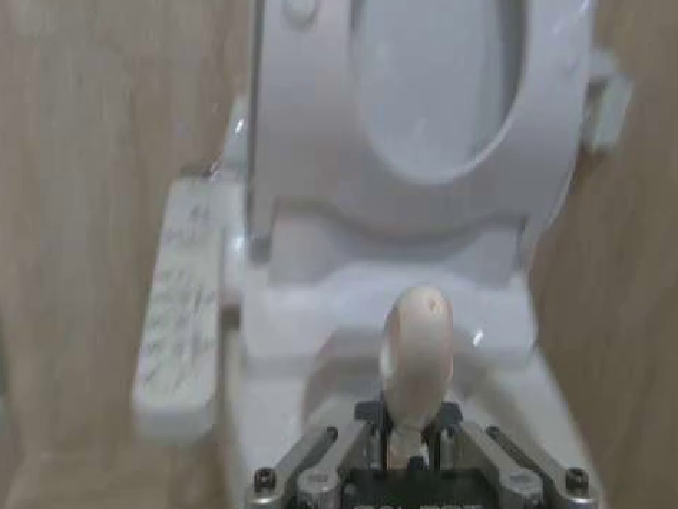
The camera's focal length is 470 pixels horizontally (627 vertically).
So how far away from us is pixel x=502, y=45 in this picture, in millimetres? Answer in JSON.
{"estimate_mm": 532}
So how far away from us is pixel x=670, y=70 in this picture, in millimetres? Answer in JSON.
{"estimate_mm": 679}
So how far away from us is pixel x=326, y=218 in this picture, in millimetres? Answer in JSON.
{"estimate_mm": 510}
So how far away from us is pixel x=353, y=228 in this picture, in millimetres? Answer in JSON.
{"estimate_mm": 523}
